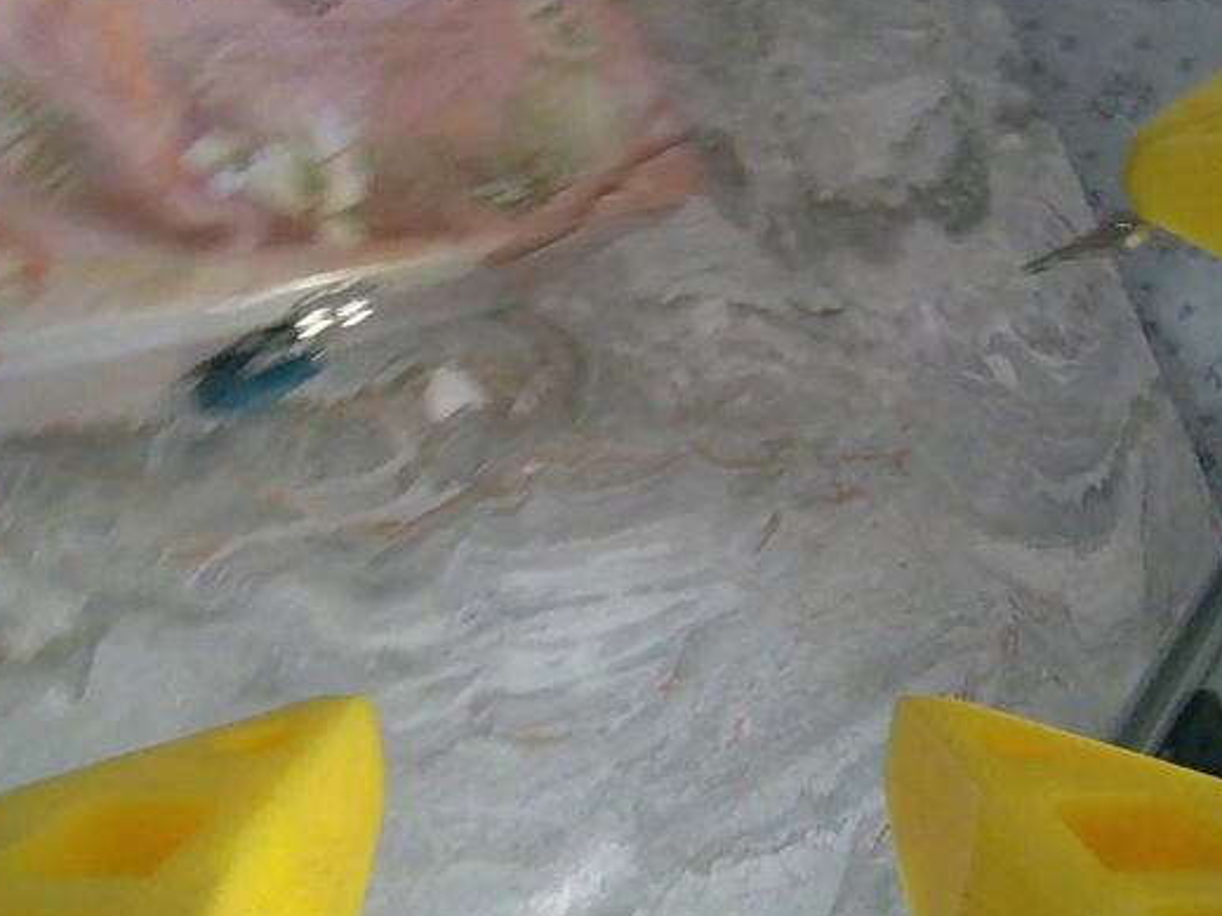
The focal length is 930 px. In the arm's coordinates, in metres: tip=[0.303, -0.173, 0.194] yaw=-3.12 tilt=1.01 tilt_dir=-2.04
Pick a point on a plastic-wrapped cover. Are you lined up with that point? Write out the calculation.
Plastic-wrapped cover: at (177, 71)
Where the gripper would land if lowered straight down: (196, 770)
Offset right in the image ~ -0.046 m
Offset up in the image ~ 0.130 m
Image right, in the arm's axes = (cos(yaw), sin(yaw)) = (cos(-3.12), sin(-3.12)) = (-1.000, -0.022)
Image up, in the arm's axes = (-sin(yaw), cos(yaw)) = (0.022, -1.000)
Move = offset right * image right + offset up * image up = -0.046 * (-1.000, -0.022) + 0.130 * (0.022, -1.000) = (0.049, -0.129) m
New position = tip + move = (0.303, -0.173) + (0.049, -0.129) = (0.352, -0.302) m
Length of the move = sqrt(0.049**2 + (-0.129)**2) = 0.138 m
Lined up (within 0.02 m)? 0.138 >= 0.02, so no
